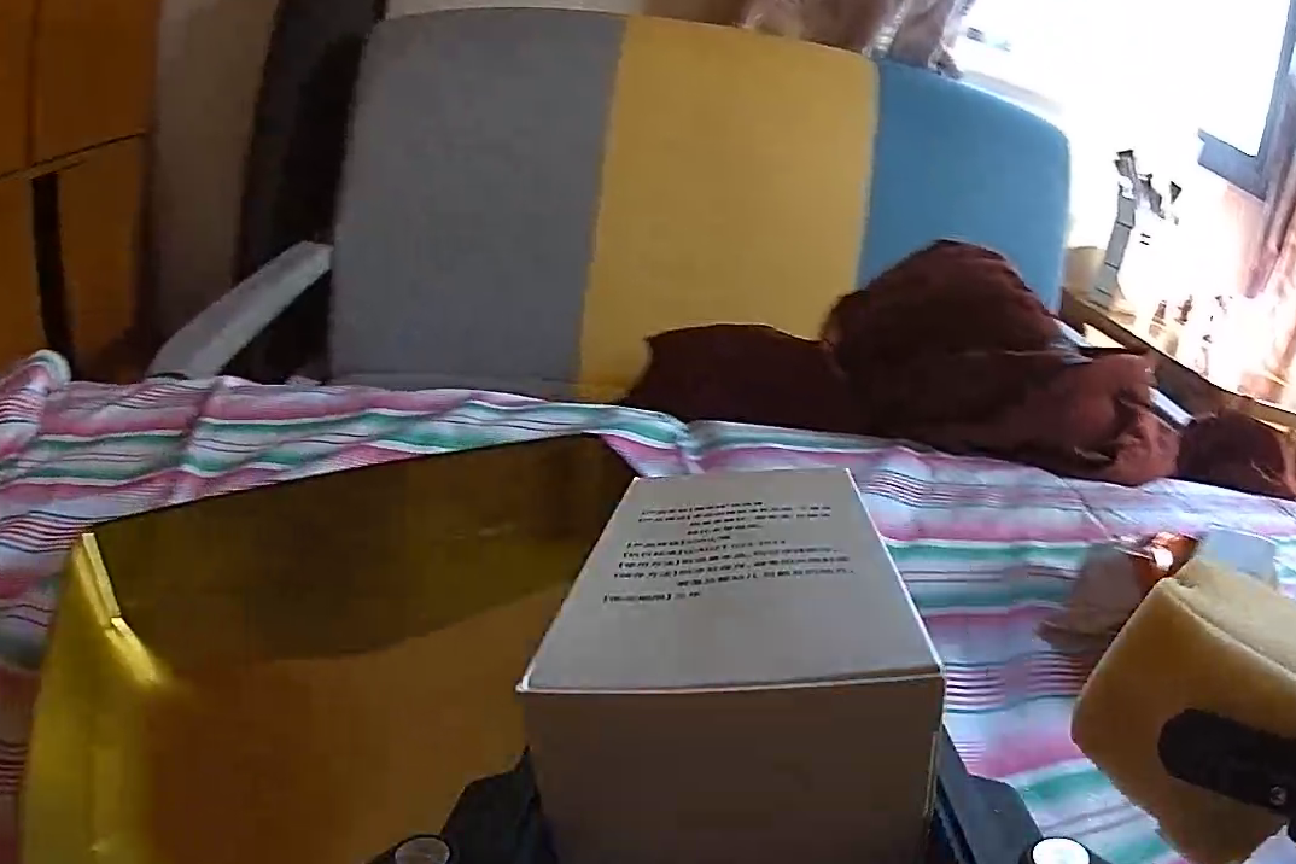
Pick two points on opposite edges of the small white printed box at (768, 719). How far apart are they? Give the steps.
Real size ≈ 5.1 cm
Endpoints: (523, 726), (941, 715)
Size in pixels = √((941 − 523)² + (726 − 715)²) = 418 px
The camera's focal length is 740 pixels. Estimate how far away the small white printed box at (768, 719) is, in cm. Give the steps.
Depth = focal length × real size ÷ size in pixels = 740 × 5.1 ÷ 418 = 9.0 cm
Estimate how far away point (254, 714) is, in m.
0.248
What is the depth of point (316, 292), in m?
0.919
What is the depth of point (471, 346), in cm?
97.3
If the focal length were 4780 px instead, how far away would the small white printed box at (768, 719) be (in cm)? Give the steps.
Depth = focal length × real size ÷ size in pixels = 4780 × 5.1 ÷ 418 = 58.3 cm
